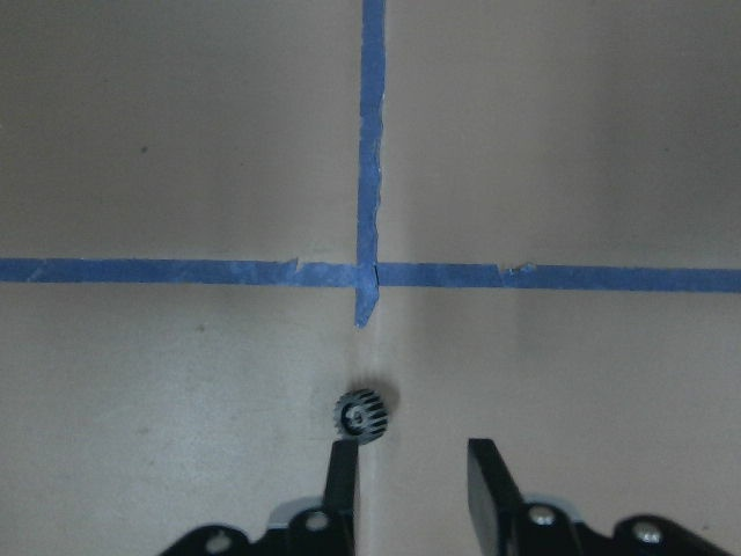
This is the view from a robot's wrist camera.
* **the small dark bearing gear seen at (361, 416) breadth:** 2.2 cm
